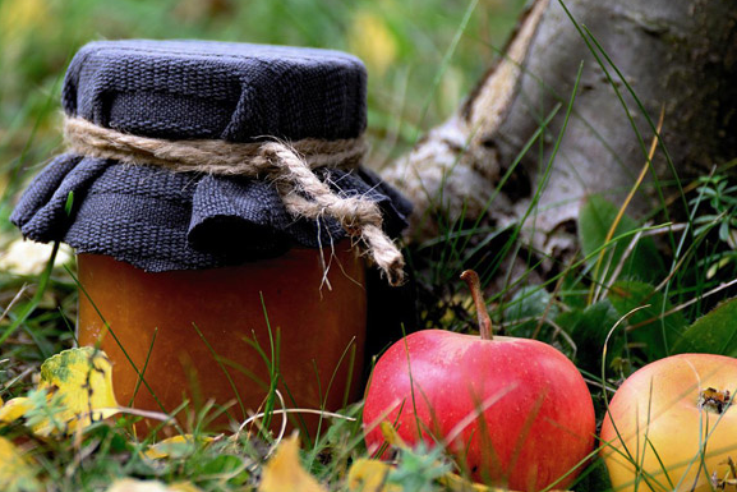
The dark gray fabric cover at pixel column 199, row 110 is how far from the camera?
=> Approximately 16.7 inches
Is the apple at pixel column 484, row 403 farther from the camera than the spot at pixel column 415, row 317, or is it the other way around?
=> The spot at pixel column 415, row 317
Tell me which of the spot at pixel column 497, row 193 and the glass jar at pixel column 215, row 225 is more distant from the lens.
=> The spot at pixel column 497, row 193
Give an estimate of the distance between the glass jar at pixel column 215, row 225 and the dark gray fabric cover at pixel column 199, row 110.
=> Approximately 1.4 inches
